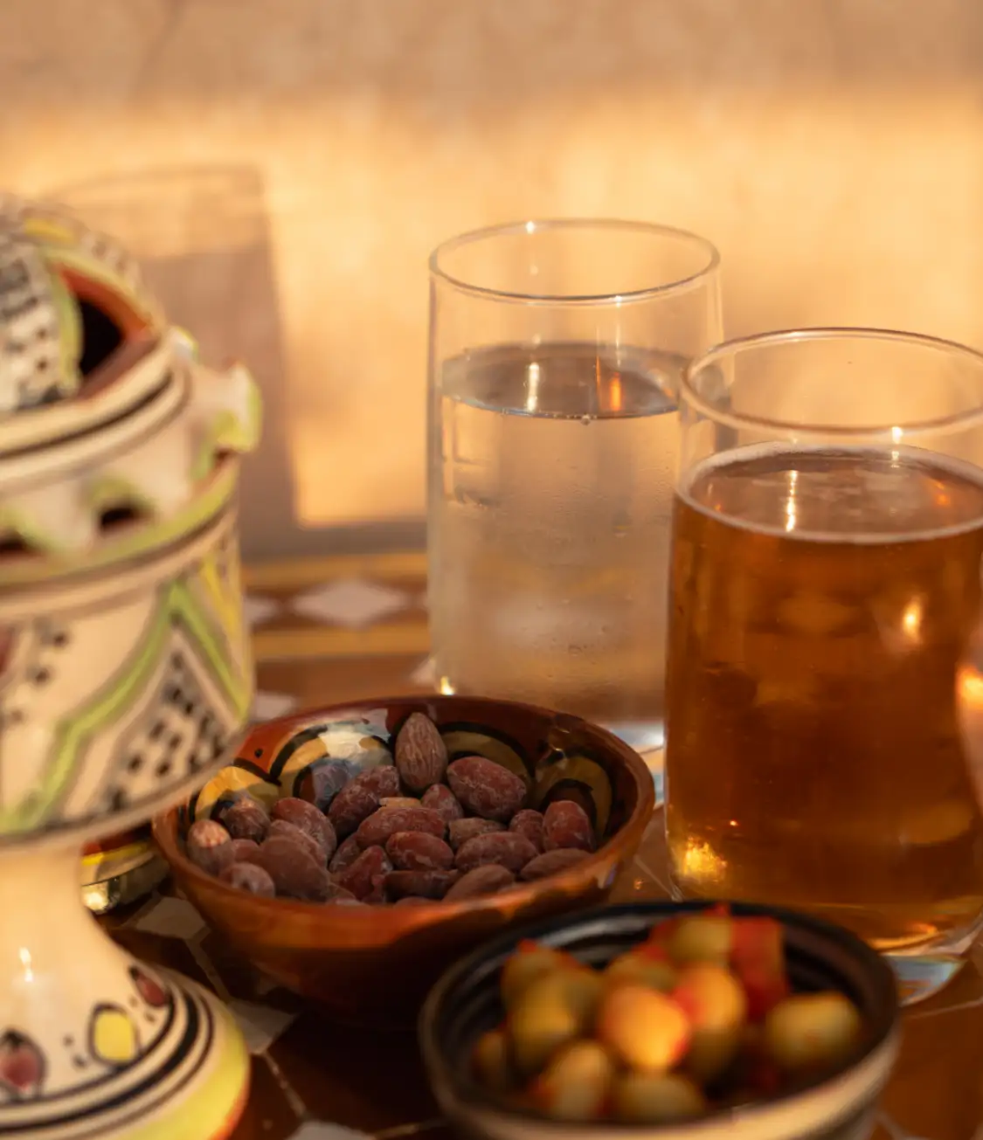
Tell me the distance between the bowl rim at (431, 905) and the glass rim at (574, 224).
A: 24.2 centimeters B: 42.4 centimeters
A
Tell me the distance between the green olive at (811, 1031) and the almond at (419, 752).
A: 32.8 centimeters B: 7.8 centimeters C: 16.0 centimeters
C
Which of these is closer to the viewer: the almond at (419, 752) or the green olive at (811, 1031)?
A: the almond B: the green olive
B
Could you estimate how far the glass of water at (560, 460) is from the camera?
A: 9.3 centimeters B: 68.8 centimeters C: 35.3 centimeters D: 18.1 centimeters
B
Work out how long the glass rim at (574, 224) is.
A: 7.9 centimeters B: 3.7 centimeters
A
Tell me the width of the almond at (419, 752) in the real world.
1.3 centimeters.
Verify: width of the glass of water at (560, 460) > 10 centimeters?
A: Yes B: No
B
What is the longest dimension of the glass of water at (560, 460)?
A: 12.8 centimeters B: 21.2 centimeters
A
